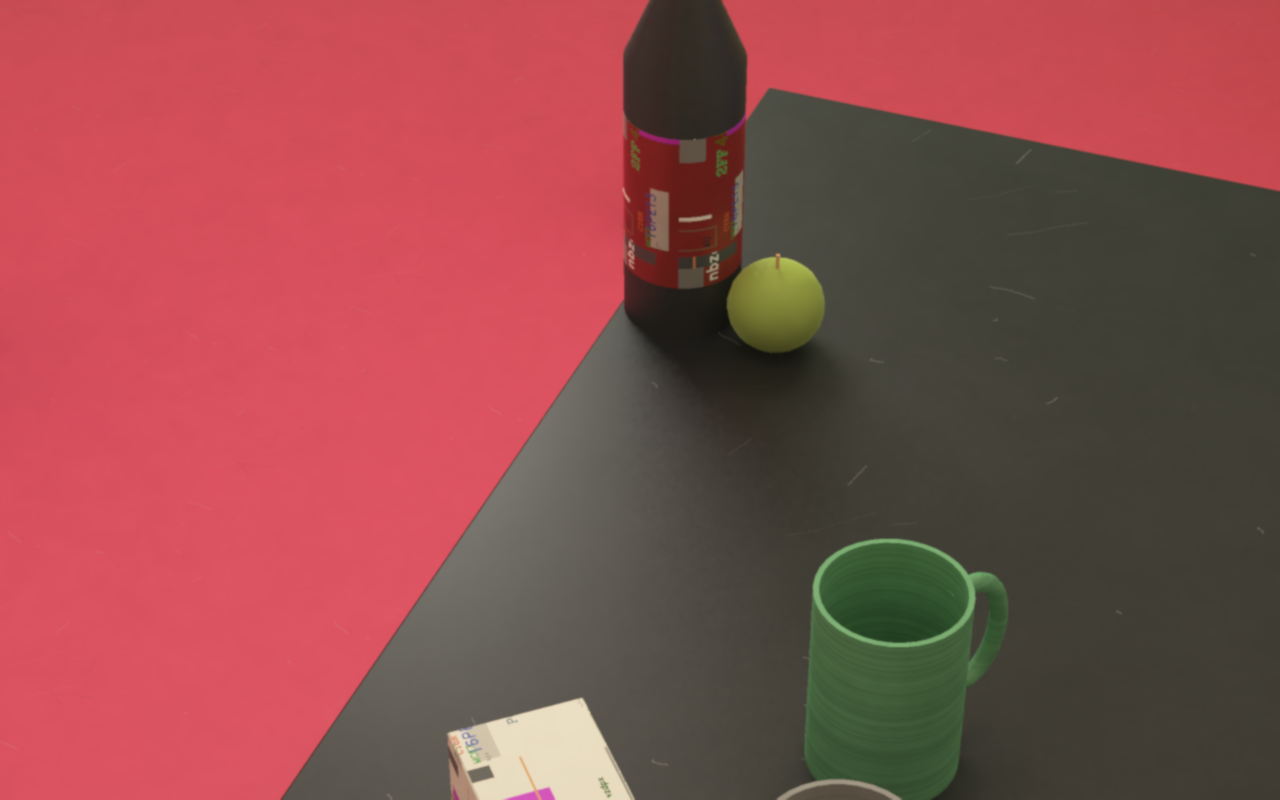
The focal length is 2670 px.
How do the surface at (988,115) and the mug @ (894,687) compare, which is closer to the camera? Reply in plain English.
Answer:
The mug @ (894,687) is in front.
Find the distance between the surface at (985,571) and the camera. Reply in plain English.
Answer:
1.53 m.
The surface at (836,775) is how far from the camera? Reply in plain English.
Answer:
Depth: 1.38 m.
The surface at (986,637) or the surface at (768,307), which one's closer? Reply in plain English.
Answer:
Looks like the surface at (986,637).
